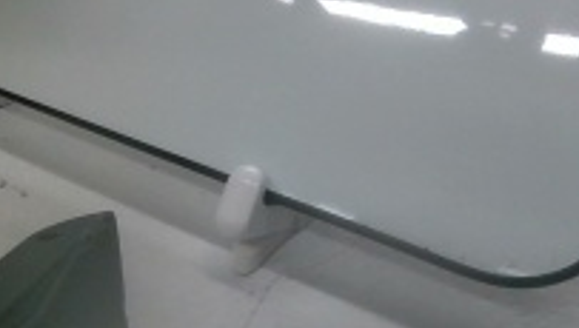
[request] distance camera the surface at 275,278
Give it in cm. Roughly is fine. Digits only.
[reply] 20
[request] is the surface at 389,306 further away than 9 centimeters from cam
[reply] Yes.
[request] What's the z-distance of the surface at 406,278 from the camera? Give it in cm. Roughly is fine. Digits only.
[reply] 20
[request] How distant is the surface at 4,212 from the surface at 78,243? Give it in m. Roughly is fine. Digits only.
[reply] 0.17
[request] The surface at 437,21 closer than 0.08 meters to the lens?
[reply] No.
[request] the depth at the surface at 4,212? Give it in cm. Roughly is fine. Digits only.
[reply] 24
